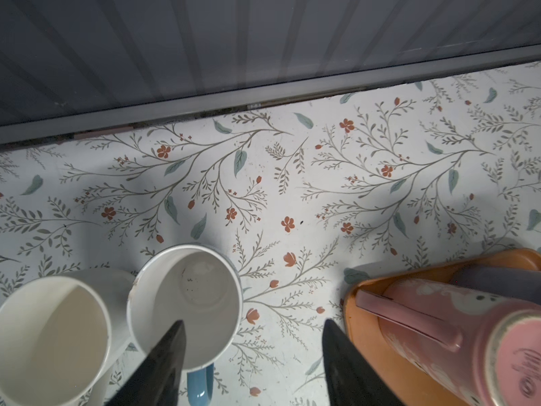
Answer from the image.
To make the pink ghost-print mug at x=490, y=344 bump the blue mug at x=186, y=286 by a sideways shove, should the shove go rightward or leftward, as the camera sees it?
Answer:
leftward
From the camera's view, which way would the pink ghost-print mug at x=490, y=344 have to be slid to move it away from the gripper, left or right?
Answer:
right
To move the cream mug at x=57, y=337 off the picture by the shortest route, should it be slid right or left?
Answer:
left
